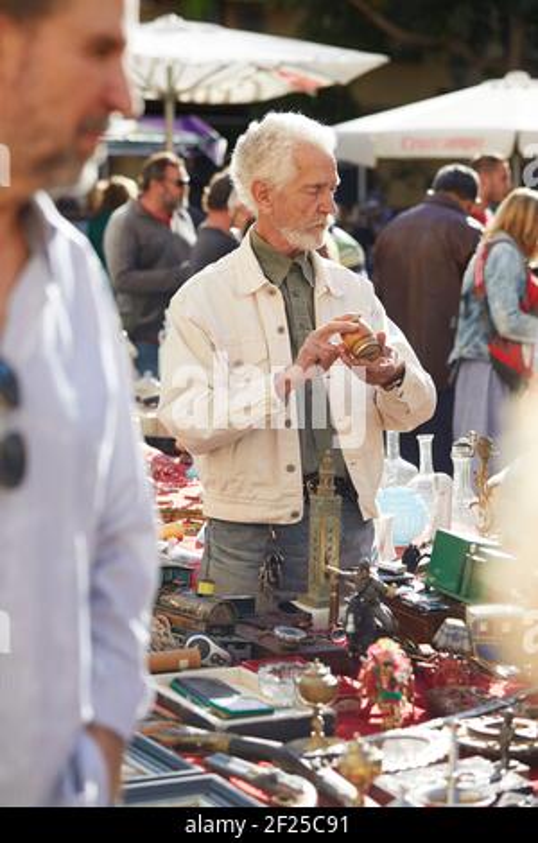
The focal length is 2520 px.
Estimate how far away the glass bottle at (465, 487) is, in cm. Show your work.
Edge pixels: (464, 441), (463, 533)
Actual span ≈ 21.5 cm
Span in pixels = √((464 - 463)² + (533 - 441)²) = 92 px
Depth = focal length · actual span / span in pixels = 2520 · 21.5 / 92 = 588.9 cm
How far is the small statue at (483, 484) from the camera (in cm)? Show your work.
Edge pixels: (481, 435), (487, 532)
Actual span ≈ 22.2 cm
Span in pixels = √((487 - 481)² + (532 - 435)²) = 97 px
Depth = focal length · actual span / span in pixels = 2520 · 22.2 / 97 = 576.7 cm
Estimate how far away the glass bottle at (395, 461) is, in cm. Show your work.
Edge pixels: (397, 432), (392, 486)
Actual span ≈ 13.6 cm
Span in pixels = √((397 - 392)² + (486 - 432)²) = 54 px
Depth = focal length · actual span / span in pixels = 2520 · 13.6 / 54 = 634.7 cm
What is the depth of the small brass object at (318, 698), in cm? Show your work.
Edge pixels: (313, 660), (328, 745)
Actual span ≈ 12.9 cm
Span in pixels = √((328 - 313)² + (745 - 660)²) = 86 px
Depth = focal length · actual span / span in pixels = 2520 · 12.9 / 86 = 378.0 cm
